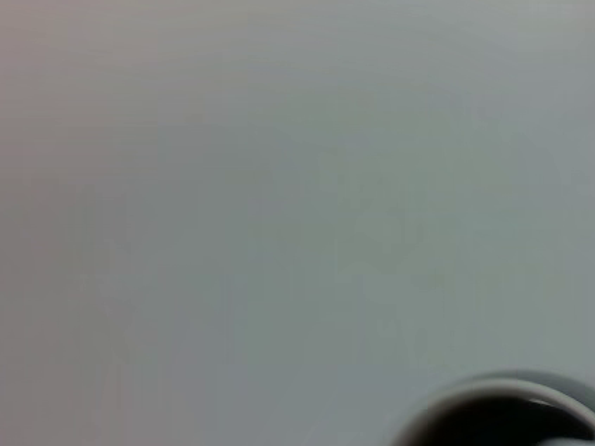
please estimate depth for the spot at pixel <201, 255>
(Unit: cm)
About 38.1 centimetres
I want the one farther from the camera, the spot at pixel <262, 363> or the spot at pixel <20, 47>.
The spot at pixel <20, 47>
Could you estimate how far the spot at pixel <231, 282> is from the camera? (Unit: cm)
About 37.2 centimetres
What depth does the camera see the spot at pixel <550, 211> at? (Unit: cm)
About 32.8 centimetres
